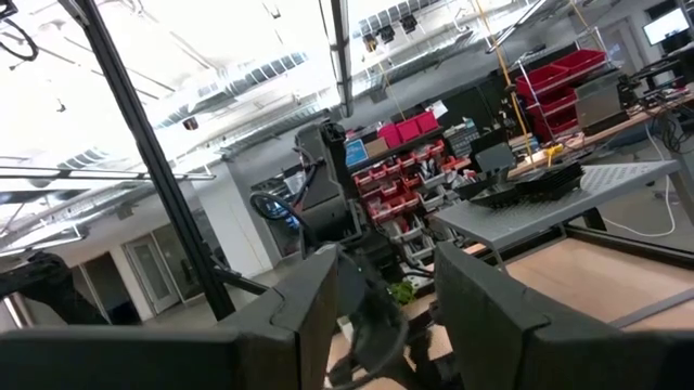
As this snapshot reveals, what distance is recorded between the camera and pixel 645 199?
2697mm

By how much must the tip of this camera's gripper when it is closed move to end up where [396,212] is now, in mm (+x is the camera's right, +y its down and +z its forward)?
(294, 80, 2146)

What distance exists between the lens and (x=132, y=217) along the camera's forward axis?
458.6cm

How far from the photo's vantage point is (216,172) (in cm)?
497.8

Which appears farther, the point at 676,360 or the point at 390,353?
the point at 390,353

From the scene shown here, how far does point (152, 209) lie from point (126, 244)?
0.559 meters

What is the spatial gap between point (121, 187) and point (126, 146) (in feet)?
2.774

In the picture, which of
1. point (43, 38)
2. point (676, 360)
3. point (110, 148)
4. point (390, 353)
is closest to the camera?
point (676, 360)

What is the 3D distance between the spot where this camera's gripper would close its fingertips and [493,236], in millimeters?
340

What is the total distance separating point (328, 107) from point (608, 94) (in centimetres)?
317.1

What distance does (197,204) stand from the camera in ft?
16.183

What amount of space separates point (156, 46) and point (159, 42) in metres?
0.049

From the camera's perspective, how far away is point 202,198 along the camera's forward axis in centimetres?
496.1

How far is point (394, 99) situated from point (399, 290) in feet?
13.873

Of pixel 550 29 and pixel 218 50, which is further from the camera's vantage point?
pixel 550 29

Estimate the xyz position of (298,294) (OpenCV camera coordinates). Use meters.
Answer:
(-0.010, 0.020, 0.071)

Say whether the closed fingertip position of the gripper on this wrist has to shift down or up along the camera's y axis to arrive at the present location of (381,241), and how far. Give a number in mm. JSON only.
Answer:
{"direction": "down", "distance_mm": 68}

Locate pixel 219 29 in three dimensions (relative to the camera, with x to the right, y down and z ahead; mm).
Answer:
(-1174, -1527, 3187)

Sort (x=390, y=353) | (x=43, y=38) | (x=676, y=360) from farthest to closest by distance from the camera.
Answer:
(x=43, y=38) → (x=390, y=353) → (x=676, y=360)

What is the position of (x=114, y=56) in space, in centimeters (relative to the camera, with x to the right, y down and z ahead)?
(-46.2, -27.8, 69.0)

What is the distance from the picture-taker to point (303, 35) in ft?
12.103

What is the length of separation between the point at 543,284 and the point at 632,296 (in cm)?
13.1

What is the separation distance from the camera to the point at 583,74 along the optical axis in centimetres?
339.9

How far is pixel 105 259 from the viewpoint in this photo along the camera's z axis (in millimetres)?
4513

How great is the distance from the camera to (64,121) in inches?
130.59

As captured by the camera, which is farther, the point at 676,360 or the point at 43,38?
the point at 43,38

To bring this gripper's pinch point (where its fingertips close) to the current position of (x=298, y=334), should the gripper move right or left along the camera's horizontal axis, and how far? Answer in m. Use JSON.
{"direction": "left", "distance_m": 0.019}
